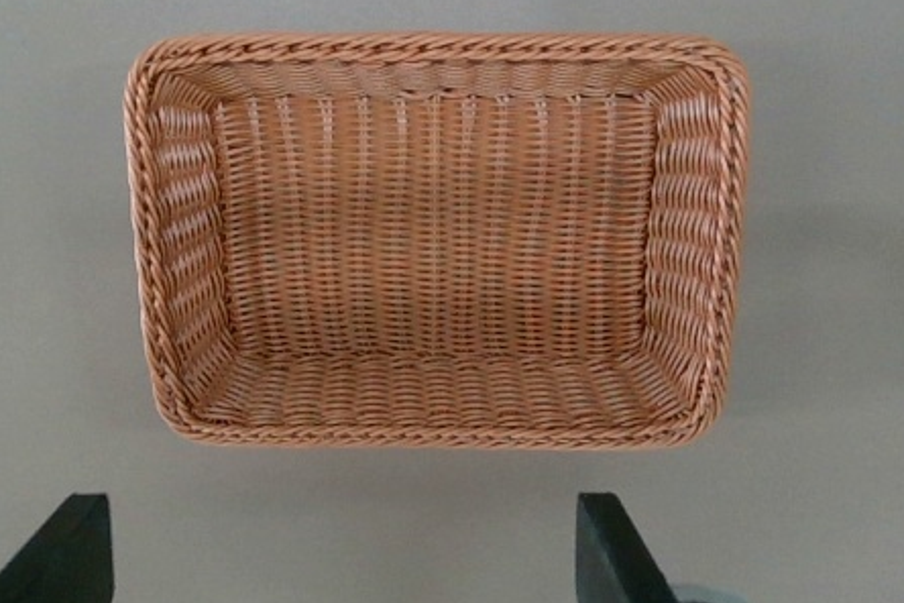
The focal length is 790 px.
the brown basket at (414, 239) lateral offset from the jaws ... 0.022 m right.
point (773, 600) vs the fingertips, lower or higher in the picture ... Lower.
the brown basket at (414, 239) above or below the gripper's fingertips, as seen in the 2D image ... Above.
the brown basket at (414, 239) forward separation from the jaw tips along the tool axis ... 0.343 m.
